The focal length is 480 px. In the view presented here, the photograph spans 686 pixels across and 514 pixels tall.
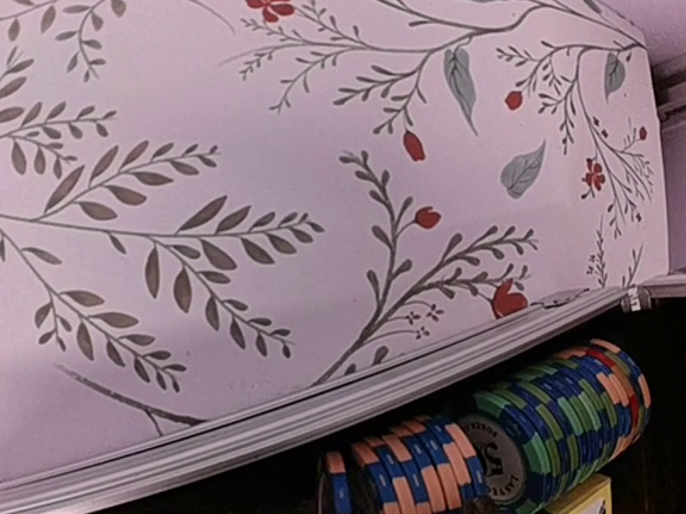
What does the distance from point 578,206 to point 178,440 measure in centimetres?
16.2

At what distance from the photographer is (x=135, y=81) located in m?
0.120

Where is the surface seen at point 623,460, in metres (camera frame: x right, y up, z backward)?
(0.089, -0.065, -0.125)

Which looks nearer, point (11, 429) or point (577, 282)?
point (11, 429)

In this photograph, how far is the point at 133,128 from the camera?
11.9cm

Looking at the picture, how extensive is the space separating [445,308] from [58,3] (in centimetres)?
15.3

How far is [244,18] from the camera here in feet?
0.435

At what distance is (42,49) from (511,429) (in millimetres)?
163

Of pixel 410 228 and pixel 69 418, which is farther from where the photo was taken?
pixel 410 228

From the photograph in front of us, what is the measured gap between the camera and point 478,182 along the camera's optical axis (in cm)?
15.5

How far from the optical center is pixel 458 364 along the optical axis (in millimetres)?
108

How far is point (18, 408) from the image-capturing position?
0.099m

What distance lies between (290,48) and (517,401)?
0.391 feet

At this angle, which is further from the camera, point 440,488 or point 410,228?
point 410,228

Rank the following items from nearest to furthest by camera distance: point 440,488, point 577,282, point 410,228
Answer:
1. point 440,488
2. point 410,228
3. point 577,282

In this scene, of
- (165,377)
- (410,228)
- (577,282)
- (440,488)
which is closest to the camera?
(440,488)

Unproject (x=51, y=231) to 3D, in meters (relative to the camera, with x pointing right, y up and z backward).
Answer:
(-0.076, 0.007, -0.108)

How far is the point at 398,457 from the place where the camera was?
0.096m

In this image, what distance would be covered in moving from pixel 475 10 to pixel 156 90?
4.83 inches

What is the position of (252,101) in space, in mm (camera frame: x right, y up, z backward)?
(-26, 44, -131)

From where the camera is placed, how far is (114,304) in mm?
112

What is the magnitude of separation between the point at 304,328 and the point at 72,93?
9.3 centimetres

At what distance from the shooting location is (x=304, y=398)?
12.1 cm
